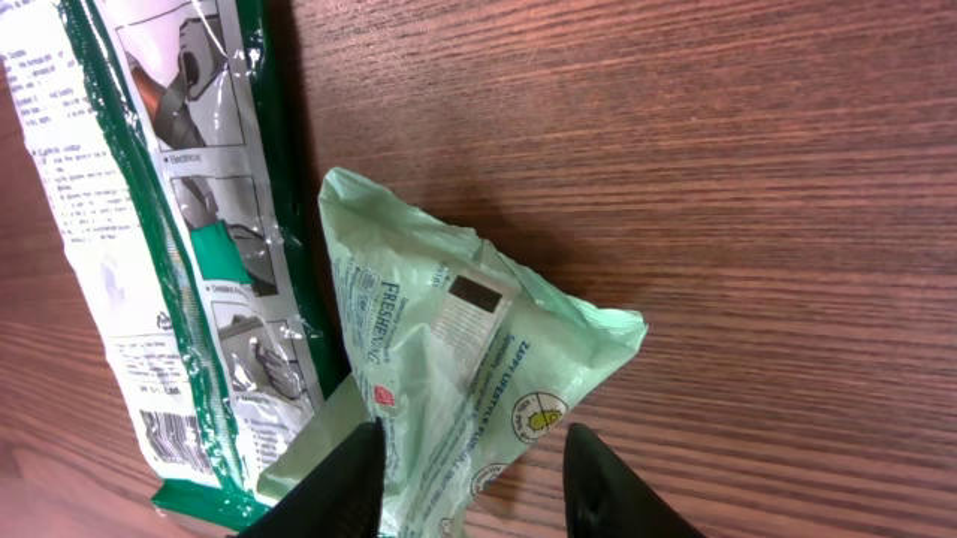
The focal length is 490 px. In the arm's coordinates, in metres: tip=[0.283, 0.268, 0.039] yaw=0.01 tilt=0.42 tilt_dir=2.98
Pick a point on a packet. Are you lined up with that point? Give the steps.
Packet: pixel (480, 350)
Going straight down, the gripper lands at: (492, 415)
Error right in the picture ≈ -0.004 m
Error up in the picture ≈ 0.014 m
Picture right, in the arm's axes = (cos(yaw), sin(yaw)) = (cos(0.01), sin(0.01)) = (1.000, 0.010)
Picture up, in the arm's axes = (-sin(yaw), cos(yaw)) = (-0.010, 1.000)
Move = error right × picture right + error up × picture up = -0.004 × (1.000, 0.010) + 0.014 × (-0.010, 1.000) = (-0.004, 0.014) m
New position = tip + move = (0.283, 0.268) + (-0.004, 0.014) = (0.279, 0.282) m
Distance to move = √((-0.004)² + 0.014²) = 0.015 m
Lined up (within 0.02 m)? 0.015 < 0.02, so yes
